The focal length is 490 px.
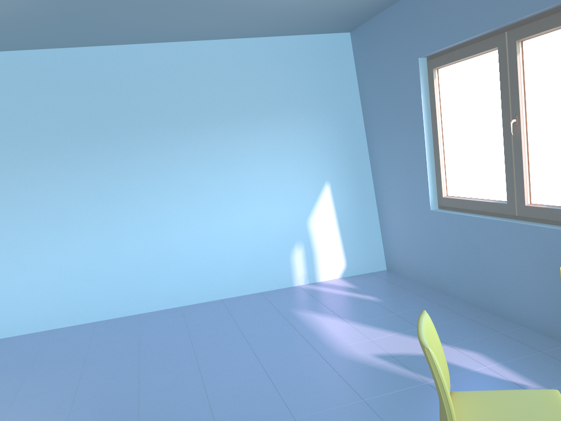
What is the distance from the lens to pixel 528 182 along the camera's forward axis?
319 cm

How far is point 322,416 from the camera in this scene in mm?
2494

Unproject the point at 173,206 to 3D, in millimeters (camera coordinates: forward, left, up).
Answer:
(4601, 1009, 39)

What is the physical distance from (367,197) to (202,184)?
171cm

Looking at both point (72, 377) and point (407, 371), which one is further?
point (72, 377)

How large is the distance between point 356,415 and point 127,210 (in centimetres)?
290

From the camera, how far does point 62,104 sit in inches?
173

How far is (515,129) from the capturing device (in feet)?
10.4

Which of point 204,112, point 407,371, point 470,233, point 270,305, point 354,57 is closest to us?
point 407,371

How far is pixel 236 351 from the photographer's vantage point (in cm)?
346

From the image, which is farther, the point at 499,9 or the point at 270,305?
the point at 270,305

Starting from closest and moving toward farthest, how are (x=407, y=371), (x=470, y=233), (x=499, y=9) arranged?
(x=407, y=371) → (x=499, y=9) → (x=470, y=233)

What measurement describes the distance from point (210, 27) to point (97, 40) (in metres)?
1.00

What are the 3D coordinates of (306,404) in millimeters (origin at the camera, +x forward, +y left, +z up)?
(2636, -138, -1042)

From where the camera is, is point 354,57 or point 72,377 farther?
point 354,57

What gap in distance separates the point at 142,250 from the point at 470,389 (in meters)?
3.08

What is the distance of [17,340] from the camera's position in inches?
168

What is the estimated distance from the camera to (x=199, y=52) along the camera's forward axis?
4733 millimetres

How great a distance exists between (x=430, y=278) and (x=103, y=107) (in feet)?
10.9

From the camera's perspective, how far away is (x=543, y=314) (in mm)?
3107

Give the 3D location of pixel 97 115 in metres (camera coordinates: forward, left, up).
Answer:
(4.47, 1.67, 0.87)

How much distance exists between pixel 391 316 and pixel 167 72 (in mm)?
3001

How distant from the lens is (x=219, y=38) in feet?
15.6
